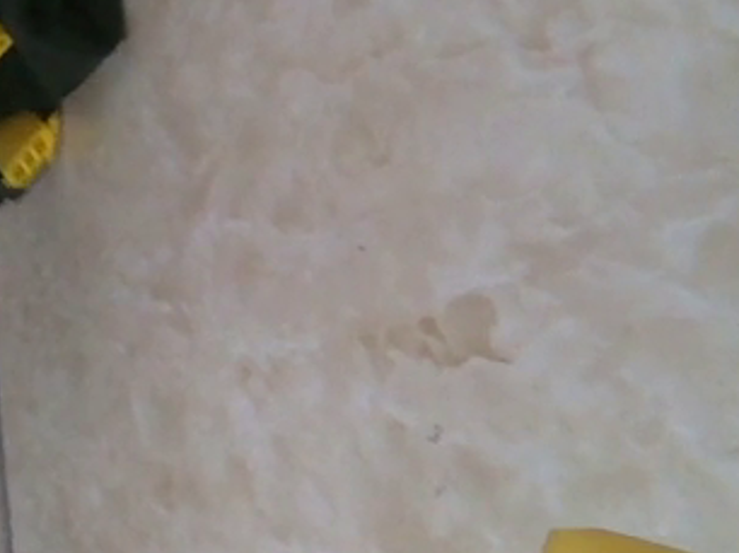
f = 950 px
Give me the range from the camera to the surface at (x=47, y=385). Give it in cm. 67.4 cm, roughly.
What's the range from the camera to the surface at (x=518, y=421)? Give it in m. That's 0.354 m.
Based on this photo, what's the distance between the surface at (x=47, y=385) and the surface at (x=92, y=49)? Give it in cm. It comes to 26.3 cm.
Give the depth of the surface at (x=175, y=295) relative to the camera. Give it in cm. I'd say 52.5 cm.
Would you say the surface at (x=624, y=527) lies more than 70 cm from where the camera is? No.
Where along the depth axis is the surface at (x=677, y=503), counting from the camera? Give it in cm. Depth: 31.1 cm.
